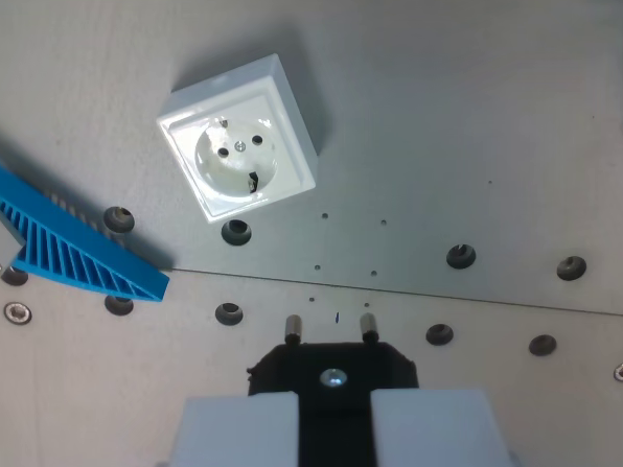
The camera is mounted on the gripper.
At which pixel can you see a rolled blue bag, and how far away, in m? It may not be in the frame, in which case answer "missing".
missing

The spot at pixel (x=175, y=384) closer than the ribbed wedge? Return a boolean. It may not be in the frame, in which case answer "missing".
False

At which pixel can you see the socket, and how far away, in m? It may not be in the frame, in which case answer "missing".
(x=239, y=154), 0.328 m

Compute the depth of the spot at pixel (x=474, y=75) in camera coordinates.
0.341 m

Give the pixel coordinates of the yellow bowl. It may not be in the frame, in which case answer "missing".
missing

Q: distance between the spot at pixel (x=124, y=453) and the table at (x=453, y=116)? It may not be in the frame, in which case answer "missing".
0.329 m

